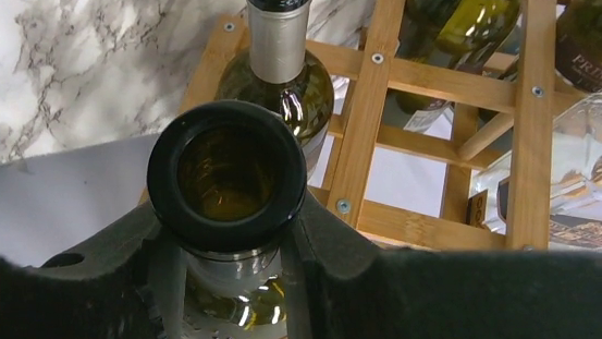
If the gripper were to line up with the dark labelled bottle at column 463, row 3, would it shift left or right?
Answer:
Right for the dark labelled bottle at column 463, row 3.
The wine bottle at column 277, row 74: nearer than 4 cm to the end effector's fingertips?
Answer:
Nope.
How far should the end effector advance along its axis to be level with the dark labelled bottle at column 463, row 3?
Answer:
15.0 cm ahead.
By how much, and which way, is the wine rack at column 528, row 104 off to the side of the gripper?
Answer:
18.0 cm to the right or so.
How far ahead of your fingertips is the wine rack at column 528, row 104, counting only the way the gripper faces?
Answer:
9.7 cm in the pointing direction.
